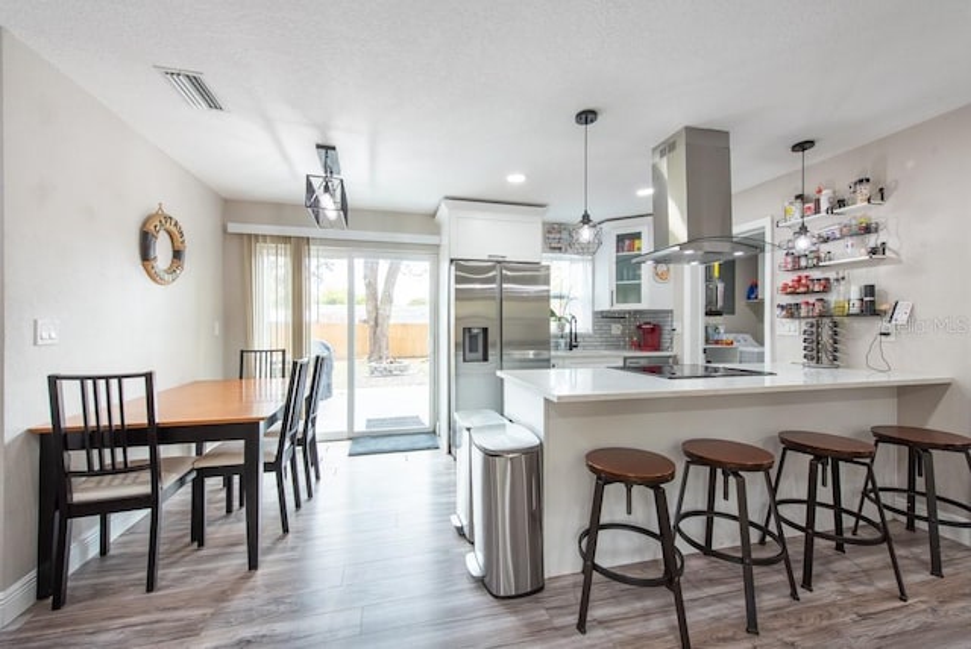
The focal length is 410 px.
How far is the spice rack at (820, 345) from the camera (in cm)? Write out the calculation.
Edges: (820, 317), (820, 366)
Real span ≈ 36.8 cm
Apparent span = 366 - 317 = 49 px
Distance from the camera = focal length · real span / apparent span = 410 · 36.8 / 49 = 307.9 cm
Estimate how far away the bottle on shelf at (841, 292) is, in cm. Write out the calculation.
Edges: (840, 273), (840, 316)
Real span ≈ 31.4 cm
Apparent span = 316 - 273 = 43 px
Distance from the camera = focal length · real span / apparent span = 410 · 31.4 / 43 = 299.4 cm
